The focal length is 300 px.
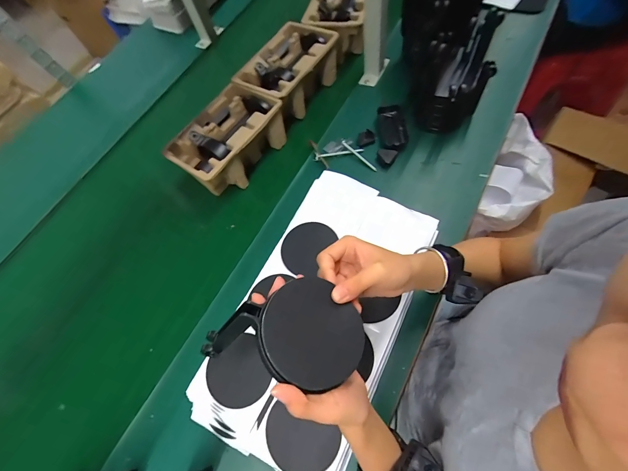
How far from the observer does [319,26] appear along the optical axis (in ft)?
2.154

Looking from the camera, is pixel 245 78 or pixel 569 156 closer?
pixel 245 78

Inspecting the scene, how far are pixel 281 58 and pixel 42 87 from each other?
1.649 m

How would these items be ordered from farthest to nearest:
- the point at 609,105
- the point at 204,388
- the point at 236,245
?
the point at 609,105
the point at 236,245
the point at 204,388

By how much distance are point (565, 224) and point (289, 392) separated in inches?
12.35

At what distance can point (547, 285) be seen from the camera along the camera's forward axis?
271 mm

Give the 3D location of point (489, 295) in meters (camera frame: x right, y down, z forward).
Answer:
(0.196, 0.067, 0.330)

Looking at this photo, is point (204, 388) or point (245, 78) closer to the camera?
point (204, 388)

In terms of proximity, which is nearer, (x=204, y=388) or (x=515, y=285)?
(x=515, y=285)

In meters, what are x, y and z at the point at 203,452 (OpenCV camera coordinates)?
(-0.165, 0.325, 0.444)

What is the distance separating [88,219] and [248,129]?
1.271ft

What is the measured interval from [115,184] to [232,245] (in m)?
0.272

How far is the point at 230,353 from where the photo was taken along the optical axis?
41.6cm

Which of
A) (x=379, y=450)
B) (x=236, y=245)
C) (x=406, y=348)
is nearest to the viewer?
(x=379, y=450)

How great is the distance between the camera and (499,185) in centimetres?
82.1

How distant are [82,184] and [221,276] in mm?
347

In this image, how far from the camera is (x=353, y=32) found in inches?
26.85

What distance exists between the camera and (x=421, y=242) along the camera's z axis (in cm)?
48.8

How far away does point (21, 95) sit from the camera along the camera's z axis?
4.945ft

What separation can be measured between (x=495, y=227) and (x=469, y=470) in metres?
0.725

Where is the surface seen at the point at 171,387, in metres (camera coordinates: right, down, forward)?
(-0.239, 0.255, 0.496)

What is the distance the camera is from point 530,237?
408 millimetres

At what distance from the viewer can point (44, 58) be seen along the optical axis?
0.820 m
